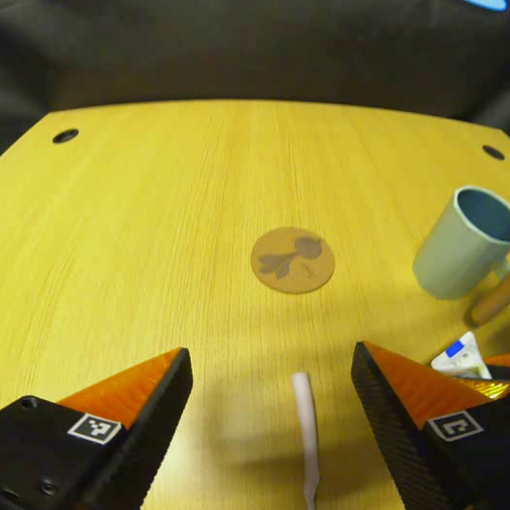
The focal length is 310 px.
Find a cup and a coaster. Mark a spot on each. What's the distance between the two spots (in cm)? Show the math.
Cup: at (477, 231), depth ≈ 20.7 cm
Coaster: at (291, 255), depth ≈ 29.1 cm
Offset in the image plane ≈ 14.6 cm
Depth offset = 29.1 − 20.7 = 8.4 cm
Straight-line distance = √(offset in the image plane² + depth offset²) = √(14.6² + 8.4²) = 16.8 cm
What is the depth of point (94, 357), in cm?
20.5
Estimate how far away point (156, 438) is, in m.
0.07
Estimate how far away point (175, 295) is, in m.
0.26
